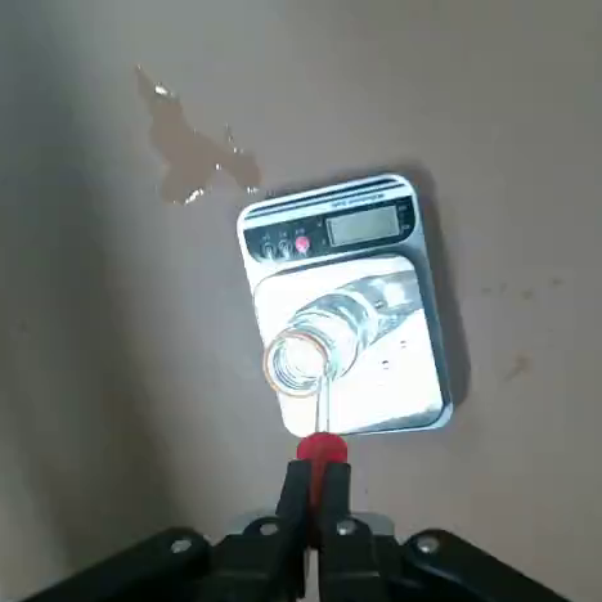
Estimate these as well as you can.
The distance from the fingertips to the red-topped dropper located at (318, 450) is one centimetre.
